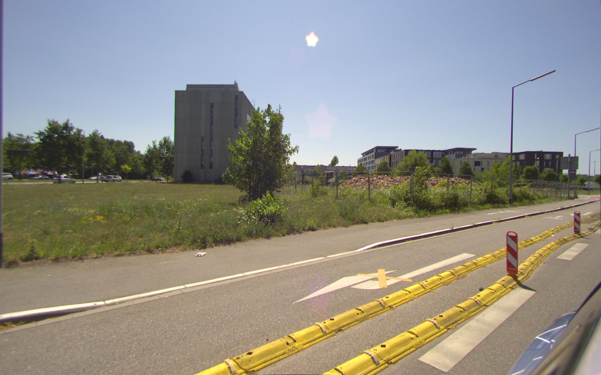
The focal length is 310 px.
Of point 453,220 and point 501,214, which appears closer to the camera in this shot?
point 453,220

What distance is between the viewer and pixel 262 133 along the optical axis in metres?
17.1

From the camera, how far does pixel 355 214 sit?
1110 centimetres

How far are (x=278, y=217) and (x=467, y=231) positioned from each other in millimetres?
6282

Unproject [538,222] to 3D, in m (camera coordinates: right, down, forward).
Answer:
(9.99, 1.56, 12.82)

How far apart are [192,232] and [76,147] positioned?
5871 centimetres

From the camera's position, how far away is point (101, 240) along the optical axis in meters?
6.62

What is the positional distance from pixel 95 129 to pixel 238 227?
66.9 meters

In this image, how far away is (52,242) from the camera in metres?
5.77

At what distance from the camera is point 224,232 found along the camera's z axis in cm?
757

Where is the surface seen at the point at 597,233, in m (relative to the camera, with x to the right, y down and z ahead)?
(9.77, 1.55, 10.09)

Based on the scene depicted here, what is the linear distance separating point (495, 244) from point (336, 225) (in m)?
4.34

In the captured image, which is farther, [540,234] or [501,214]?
[501,214]

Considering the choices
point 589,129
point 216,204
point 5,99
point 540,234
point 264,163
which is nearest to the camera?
point 5,99

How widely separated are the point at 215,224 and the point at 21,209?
1106 centimetres

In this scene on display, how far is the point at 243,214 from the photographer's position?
9290 millimetres

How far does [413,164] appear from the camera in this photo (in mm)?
69354

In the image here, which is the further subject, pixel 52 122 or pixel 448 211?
pixel 52 122

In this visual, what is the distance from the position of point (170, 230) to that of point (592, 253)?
979 cm

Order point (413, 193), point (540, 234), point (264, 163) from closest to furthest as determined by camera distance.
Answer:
point (540, 234) < point (413, 193) < point (264, 163)

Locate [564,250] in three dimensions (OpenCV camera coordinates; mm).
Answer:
(6231, 1488, 7236)

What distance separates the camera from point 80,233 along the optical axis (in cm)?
700

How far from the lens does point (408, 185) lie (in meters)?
15.3
